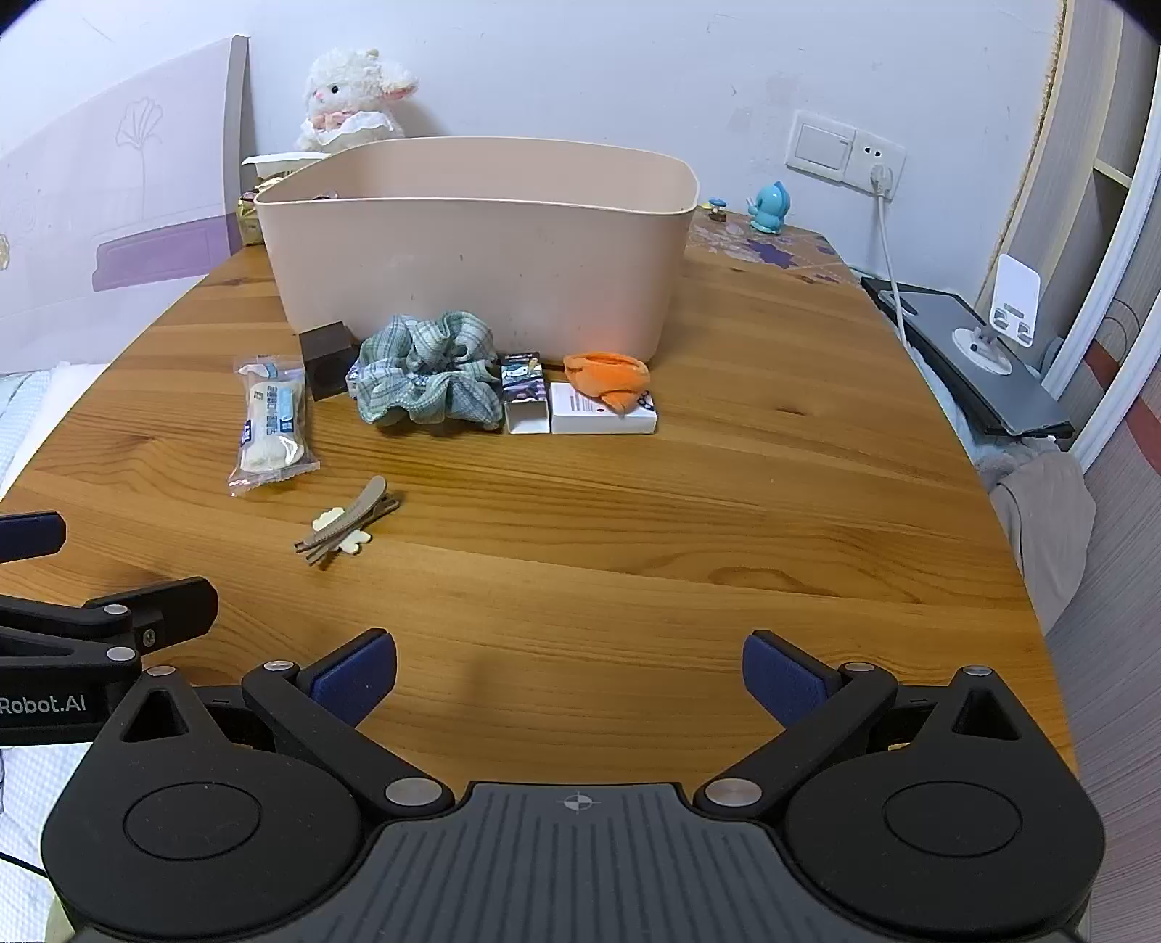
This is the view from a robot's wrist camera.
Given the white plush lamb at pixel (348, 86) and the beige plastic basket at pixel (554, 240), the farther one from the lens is the white plush lamb.
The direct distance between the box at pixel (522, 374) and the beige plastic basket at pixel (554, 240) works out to 8 centimeters.
